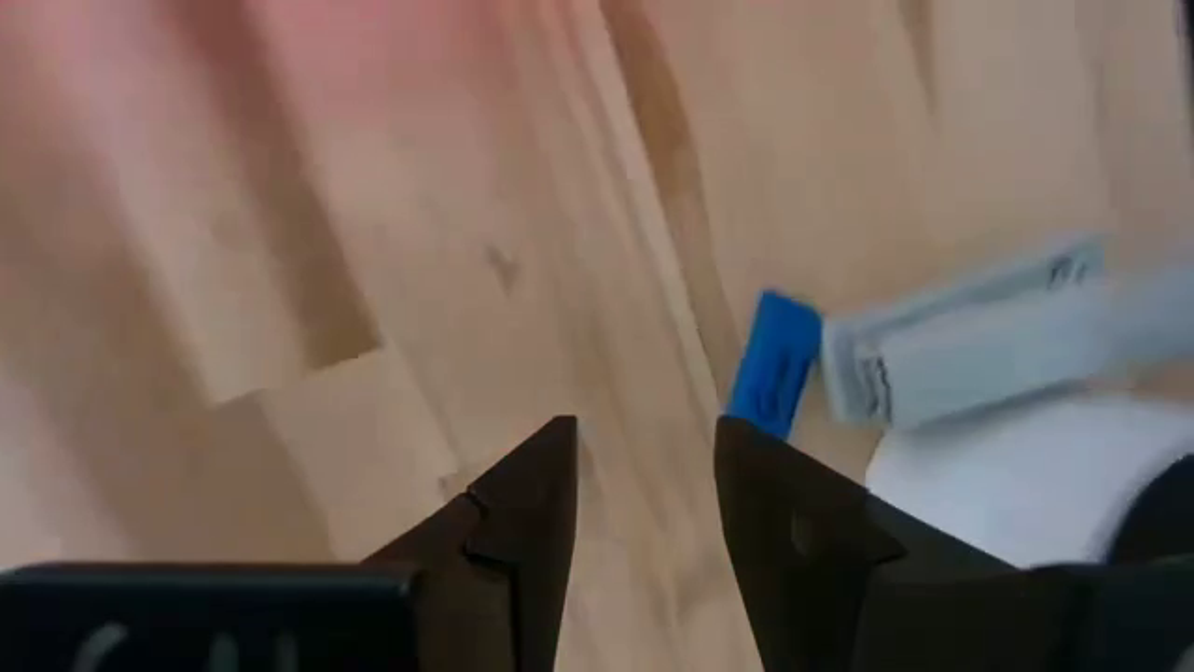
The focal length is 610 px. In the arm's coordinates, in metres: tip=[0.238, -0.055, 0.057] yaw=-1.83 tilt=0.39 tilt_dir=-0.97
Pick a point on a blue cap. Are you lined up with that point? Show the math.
Blue cap: at (775, 361)
Going straight down, the gripper lands at: (565, 387)
Error right in the picture ≈ 0.073 m
Error up in the picture ≈ 0.006 m
Picture right, in the arm's axes = (cos(yaw), sin(yaw)) = (cos(-1.83), sin(-1.83)) = (-0.256, -0.967)
Picture up, in the arm's axes = (-sin(yaw), cos(yaw)) = (0.967, -0.256)
Move = error right × picture right + error up × picture up = 0.073 × (-0.256, -0.967) + 0.006 × (0.967, -0.256) = (-0.013, -0.072) m
Target = tip + move = (0.238, -0.055) + (-0.013, -0.072) = (0.225, -0.127) m
Length of the move = √((-0.013)² + (-0.072)²) = 0.073 m
Lined up (within 0.02 m)? 0.073 ≥ 0.02, so no
